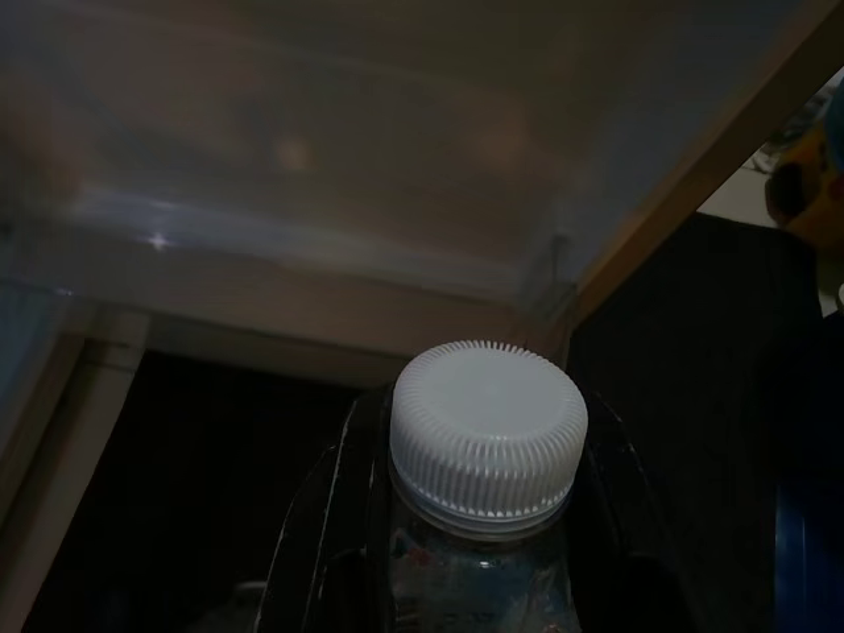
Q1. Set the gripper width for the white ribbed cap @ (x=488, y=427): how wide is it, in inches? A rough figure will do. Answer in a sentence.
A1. A gripper closing on the white ribbed cap @ (x=488, y=427) needs an opening of about 1 in.

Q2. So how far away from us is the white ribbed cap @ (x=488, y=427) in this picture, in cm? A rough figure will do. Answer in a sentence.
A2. Measured from the camera, the white ribbed cap @ (x=488, y=427) is 7 cm away.

